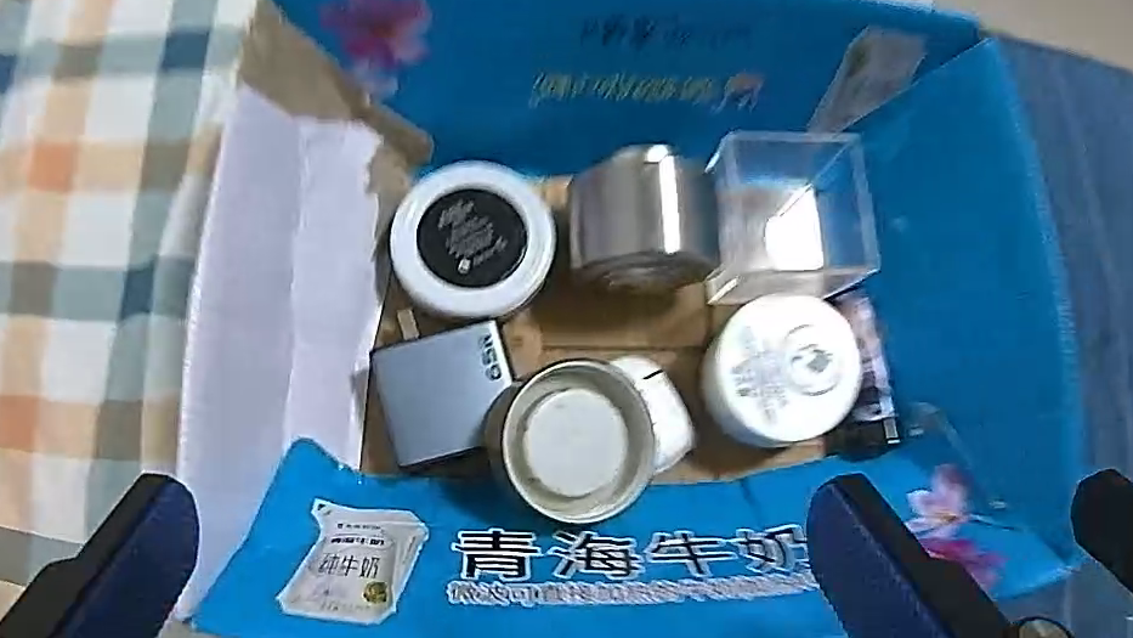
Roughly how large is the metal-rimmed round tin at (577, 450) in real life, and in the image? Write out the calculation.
Actual span ≈ 5.8 cm
Opposite edges: (538, 372), (610, 515)
Span in the image = sqrt((610 - 538)^2 + (515 - 372)^2) = 160 px
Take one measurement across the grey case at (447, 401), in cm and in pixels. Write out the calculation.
Actual span ≈ 4.7 cm
Opposite edges: (430, 335), (461, 454)
Span in the image = sqrt((461 - 430)^2 + (454 - 335)^2) = 123 px
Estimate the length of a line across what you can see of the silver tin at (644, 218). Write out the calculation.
Actual span ≈ 5.5 cm
Opposite edges: (569, 222), (708, 216)
Span in the image = sqrt((708 - 569)^2 + (222 - 216)^2) = 139 px
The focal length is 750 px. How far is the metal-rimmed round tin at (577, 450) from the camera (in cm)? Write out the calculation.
Distance from the camera = focal length * actual span / span in the image = 750 * 5.8 / 160 = 27.2 cm
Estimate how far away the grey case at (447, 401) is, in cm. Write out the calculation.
Distance from the camera = focal length * actual span / span in the image = 750 * 4.7 / 123 = 28.7 cm
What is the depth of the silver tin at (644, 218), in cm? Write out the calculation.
Distance from the camera = focal length * actual span / span in the image = 750 * 5.5 / 139 = 29.7 cm
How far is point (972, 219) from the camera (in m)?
0.263
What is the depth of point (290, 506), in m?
0.258
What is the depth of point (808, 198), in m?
0.315
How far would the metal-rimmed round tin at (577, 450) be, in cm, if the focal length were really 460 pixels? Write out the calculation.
Distance from the camera = focal length * actual span / span in the image = 460 * 5.8 / 160 = 16.7 cm
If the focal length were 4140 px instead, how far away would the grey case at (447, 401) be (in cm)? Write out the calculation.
Distance from the camera = focal length * actual span / span in the image = 4140 * 4.7 / 123 = 158.2 cm
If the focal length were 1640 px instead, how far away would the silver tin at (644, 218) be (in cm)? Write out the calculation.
Distance from the camera = focal length * actual span / span in the image = 1640 * 5.5 / 139 = 64.9 cm
